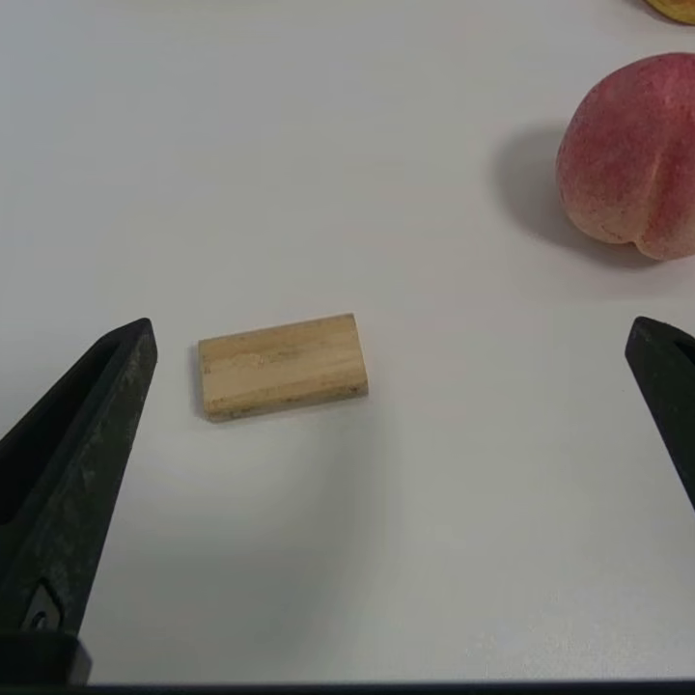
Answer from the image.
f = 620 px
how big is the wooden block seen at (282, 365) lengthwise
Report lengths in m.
0.063 meters

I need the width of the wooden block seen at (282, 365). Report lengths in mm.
31 millimeters

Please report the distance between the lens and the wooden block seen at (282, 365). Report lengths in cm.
23.3 centimeters

